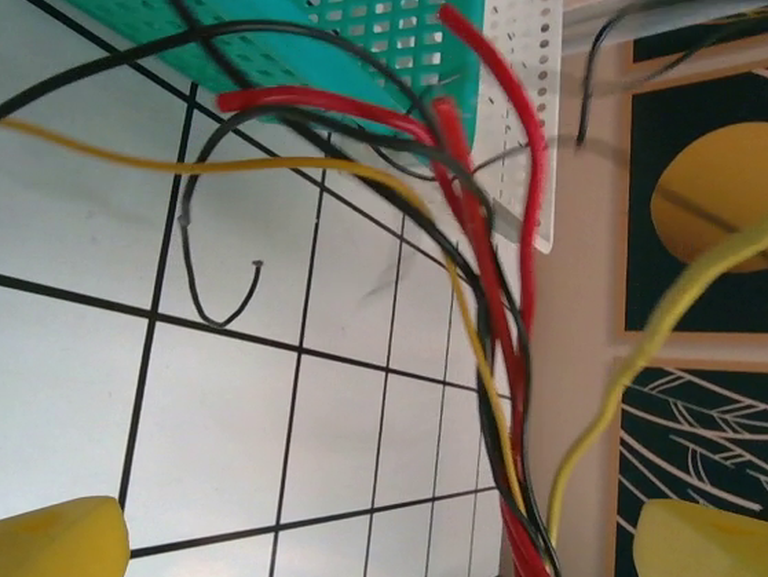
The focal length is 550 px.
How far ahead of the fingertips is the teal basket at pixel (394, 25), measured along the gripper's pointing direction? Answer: 239 mm.
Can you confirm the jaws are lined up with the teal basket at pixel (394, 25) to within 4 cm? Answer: nope
